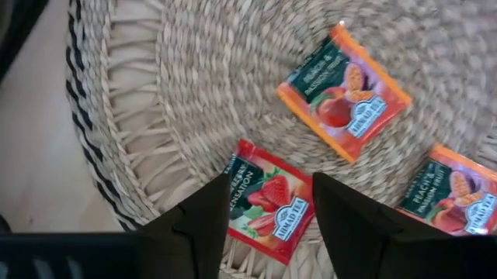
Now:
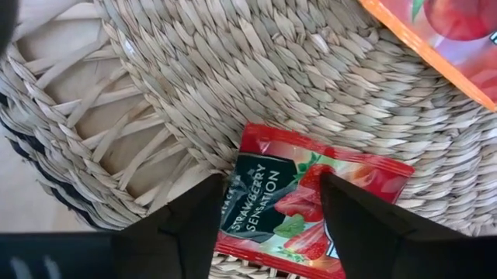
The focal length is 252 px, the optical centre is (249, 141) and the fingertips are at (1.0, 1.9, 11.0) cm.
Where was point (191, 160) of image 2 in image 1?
[188, 175]
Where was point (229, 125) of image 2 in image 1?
[214, 157]
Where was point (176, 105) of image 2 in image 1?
[187, 142]
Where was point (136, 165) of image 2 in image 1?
[154, 174]
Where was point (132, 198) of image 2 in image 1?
[146, 196]
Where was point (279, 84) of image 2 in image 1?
[245, 137]
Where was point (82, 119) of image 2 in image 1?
[131, 142]
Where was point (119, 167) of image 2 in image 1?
[144, 174]
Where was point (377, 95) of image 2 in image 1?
[297, 150]
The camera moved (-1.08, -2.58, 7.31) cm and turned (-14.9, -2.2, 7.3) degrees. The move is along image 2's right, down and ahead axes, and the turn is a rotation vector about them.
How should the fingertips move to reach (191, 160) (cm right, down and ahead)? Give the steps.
Match in image 1: (188, 175)
Lens distortion: small
Without the rotation = (188, 175) rotated by (14.9, 2.2, -7.3) degrees = (199, 116)
Parallax in y = 116 - 160 = -44 px
Pixels from centre = 116 - 141 = -25 px
Depth = (focal length * move down - pixels from centre * move ahead) / parallax = (252 * (-2.58) - (-25) * 7.31) / (-44) = (-650.16 - (-182.75)) / (-44) = -467.41 / (-44) = 10.6 cm
Right of the camera = (x - centre x) * depth / focal length = (191 - 249) * 10.6 / 252 = -2.4 cm
Down from the camera = (y - centre y) * depth / focal length = (160 - 141) * 10.6 / 252 = 0.8 cm
From the fingertips = (right, down, depth) - fingertips = (-2.4, 0.8, 10.6) - (1.0, 1.9, 11.0) = (-3.4, -1.1, -0.4) cm
Would the fingertips close on that exact spot? maybe
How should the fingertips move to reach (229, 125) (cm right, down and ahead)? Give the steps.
Match in image 1: (214, 157)
Lens distortion: small
Without the rotation = (214, 157) rotated by (14.9, 2.2, -7.3) degrees = (221, 95)
Parallax in y = 95 - 125 = -30 px
Pixels from centre = 95 - 141 = -46 px
Depth = (focal length * move down - pixels from centre * move ahead) / parallax = (252 * (-2.58) - (-46) * 7.31) / (-30) = (-650.16 - (-336.26)) / (-30) = -313.9 / (-30) = 10.5 cm
Right of the camera = (x - centre x) * depth / focal length = (229 - 249) * 10.5 / 252 = -0.8 cm
Down from the camera = (y - centre y) * depth / focal length = (125 - 141) * 10.5 / 252 = -0.7 cm
From the fingertips = (right, down, depth) - fingertips = (-0.8, -0.7, 10.5) - (1.0, 1.9, 11.0) = (-1.8, -2.6, -0.5) cm
Would the fingertips close on that exact spot? no
